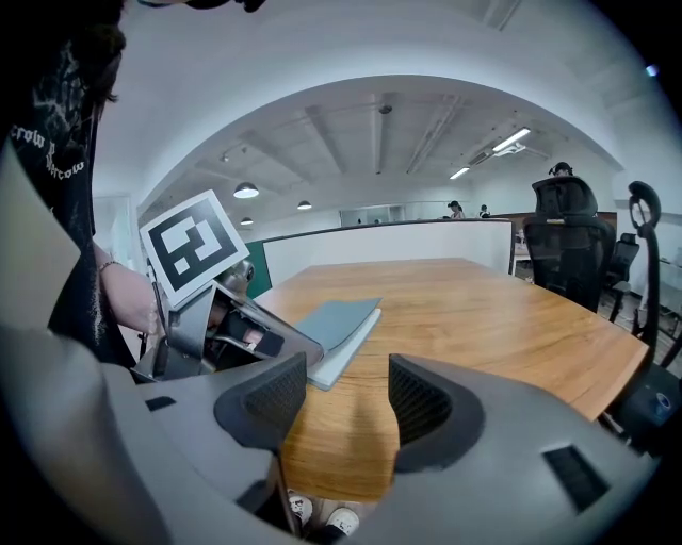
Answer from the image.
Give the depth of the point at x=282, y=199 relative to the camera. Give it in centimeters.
Approximately 561.2 cm.
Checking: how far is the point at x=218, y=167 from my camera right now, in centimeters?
Approximately 314.2 cm.
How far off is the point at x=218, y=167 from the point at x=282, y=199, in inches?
Approximately 104.3 in.
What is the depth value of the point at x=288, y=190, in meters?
Approximately 5.497 m.
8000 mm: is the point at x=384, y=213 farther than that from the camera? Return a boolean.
False
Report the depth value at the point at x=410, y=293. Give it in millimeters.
Approximately 454 mm.
